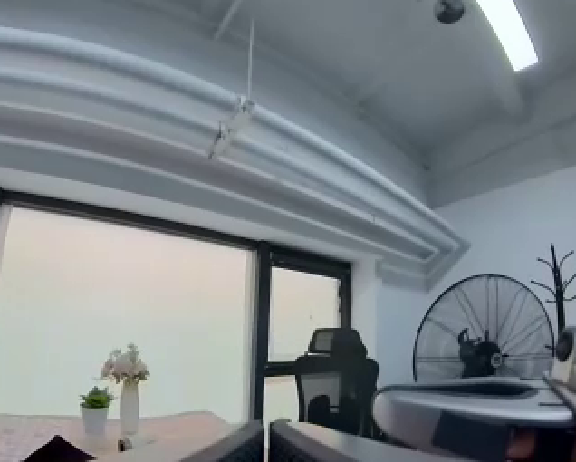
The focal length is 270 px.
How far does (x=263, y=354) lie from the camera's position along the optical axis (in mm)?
1706

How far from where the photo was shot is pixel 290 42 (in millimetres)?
2100

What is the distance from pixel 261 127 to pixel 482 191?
2.587 metres

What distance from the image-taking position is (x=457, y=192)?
113.47 inches

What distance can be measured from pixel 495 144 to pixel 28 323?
13.717 ft

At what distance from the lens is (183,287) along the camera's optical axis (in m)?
1.629

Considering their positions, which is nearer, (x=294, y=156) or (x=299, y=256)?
(x=294, y=156)

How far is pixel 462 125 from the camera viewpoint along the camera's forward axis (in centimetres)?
284.4

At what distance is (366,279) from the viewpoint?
7.628 feet

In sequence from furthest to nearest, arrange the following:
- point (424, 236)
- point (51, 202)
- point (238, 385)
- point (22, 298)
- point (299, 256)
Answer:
point (424, 236)
point (299, 256)
point (238, 385)
point (51, 202)
point (22, 298)

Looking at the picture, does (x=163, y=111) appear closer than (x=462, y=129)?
Yes

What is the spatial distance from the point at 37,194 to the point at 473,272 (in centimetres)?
354.0

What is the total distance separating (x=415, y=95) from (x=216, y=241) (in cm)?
236.2

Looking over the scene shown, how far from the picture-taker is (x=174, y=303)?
5.111 ft

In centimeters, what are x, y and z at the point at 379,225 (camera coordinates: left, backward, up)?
(-76.5, -227.9, 5.8)

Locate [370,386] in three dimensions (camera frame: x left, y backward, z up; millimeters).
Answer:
(-526, -1474, -936)

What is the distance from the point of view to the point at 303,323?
6.776ft

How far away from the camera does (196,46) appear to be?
1.697 metres

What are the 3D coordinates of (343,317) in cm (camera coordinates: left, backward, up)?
(-49.9, -231.8, -75.7)

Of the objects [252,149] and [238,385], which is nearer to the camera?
[252,149]

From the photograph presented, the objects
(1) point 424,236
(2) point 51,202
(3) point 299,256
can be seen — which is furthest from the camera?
(1) point 424,236

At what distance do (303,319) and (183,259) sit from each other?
103.1 cm

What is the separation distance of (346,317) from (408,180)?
1.709 m
